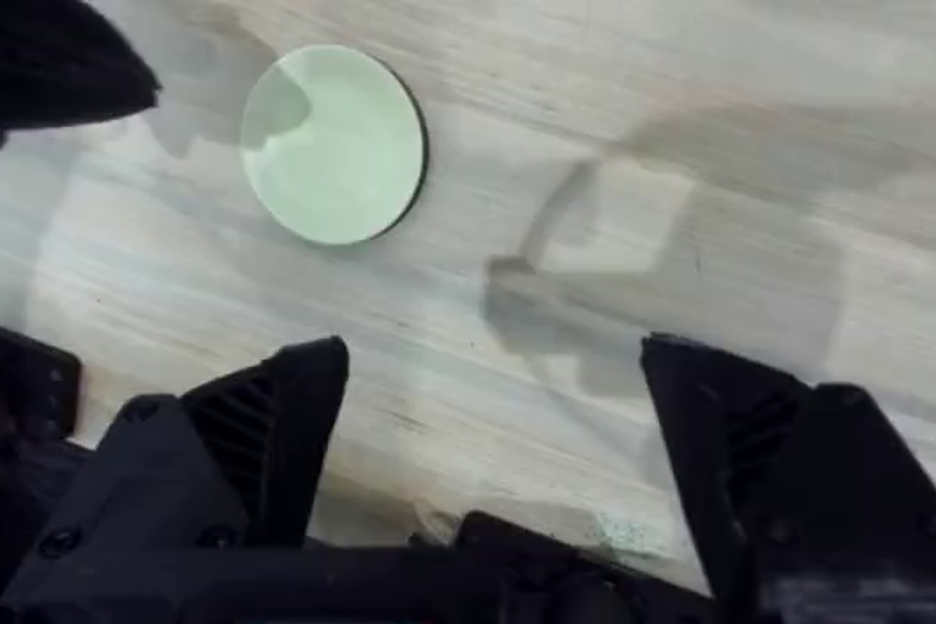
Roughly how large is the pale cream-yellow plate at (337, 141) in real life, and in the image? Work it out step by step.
Actual span ≈ 11.6 cm
Edges: (334, 44), (334, 244)
Span in pixels = 244 - 44 = 200 px
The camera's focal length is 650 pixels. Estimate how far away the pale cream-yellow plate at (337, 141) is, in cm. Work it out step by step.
Depth = focal length * actual span / span in pixels = 650 * 11.6 / 200 = 37.7 cm
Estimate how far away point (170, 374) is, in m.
0.452
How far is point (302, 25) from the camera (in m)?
0.377
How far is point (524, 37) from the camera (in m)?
0.354
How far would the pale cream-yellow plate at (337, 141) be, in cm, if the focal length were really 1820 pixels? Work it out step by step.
Depth = focal length * actual span / span in pixels = 1820 * 11.6 / 200 = 105.6 cm
